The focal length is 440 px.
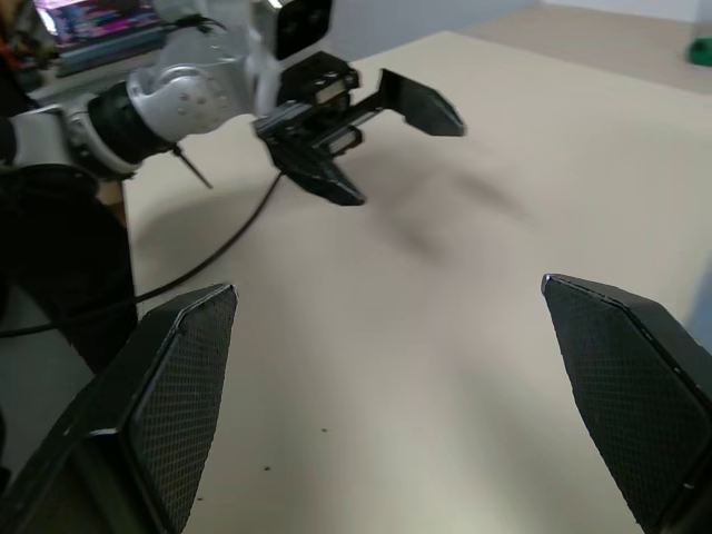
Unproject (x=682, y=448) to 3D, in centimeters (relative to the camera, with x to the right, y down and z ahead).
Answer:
(4.6, 2.6, 6.0)

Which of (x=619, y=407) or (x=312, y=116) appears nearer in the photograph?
(x=619, y=407)

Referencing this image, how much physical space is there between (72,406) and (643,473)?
0.09 m

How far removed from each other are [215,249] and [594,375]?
1.177 ft

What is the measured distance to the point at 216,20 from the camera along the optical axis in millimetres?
298

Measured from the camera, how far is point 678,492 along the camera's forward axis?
0.200 feet

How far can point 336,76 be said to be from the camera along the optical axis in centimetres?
28.4

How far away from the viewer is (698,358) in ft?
0.20

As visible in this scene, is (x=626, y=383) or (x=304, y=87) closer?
(x=626, y=383)

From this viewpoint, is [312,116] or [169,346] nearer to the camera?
[169,346]

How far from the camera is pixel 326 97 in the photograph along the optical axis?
0.932 feet

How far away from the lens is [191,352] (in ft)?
0.24

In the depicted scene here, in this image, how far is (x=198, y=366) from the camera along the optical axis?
7.6 cm

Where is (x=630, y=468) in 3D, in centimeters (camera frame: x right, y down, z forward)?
(4.6, 3.3, 7.1)

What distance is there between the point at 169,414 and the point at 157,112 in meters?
0.32

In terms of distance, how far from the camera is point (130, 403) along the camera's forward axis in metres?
0.06

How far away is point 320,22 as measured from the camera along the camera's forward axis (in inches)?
10.76

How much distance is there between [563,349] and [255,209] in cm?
36.7

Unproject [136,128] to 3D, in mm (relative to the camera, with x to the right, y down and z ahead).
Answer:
(-165, -106, 335)

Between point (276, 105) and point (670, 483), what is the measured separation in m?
0.29
